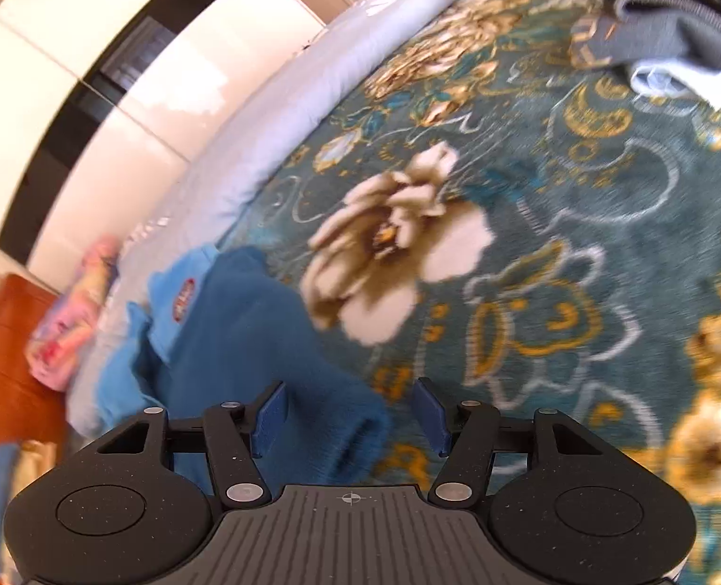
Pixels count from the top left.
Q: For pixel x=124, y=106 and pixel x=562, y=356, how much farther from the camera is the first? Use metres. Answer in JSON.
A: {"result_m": 1.159}
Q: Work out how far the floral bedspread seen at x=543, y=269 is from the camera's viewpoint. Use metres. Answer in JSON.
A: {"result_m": 0.144}
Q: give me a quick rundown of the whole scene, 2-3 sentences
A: A dark teal fabric with large cream and gold flowers fills most of the view, with a bunched-up blue cloth item lying on it at the left. A pale lavender padded edge runs along the far side, next to glossy cream panels with a dark band. A pink patterned item is at the far left, some grey and white cloth is at the top right, and a black gripper is in the foreground.
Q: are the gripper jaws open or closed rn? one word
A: Open
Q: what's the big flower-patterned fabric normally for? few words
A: Covering a bed or keeping warm
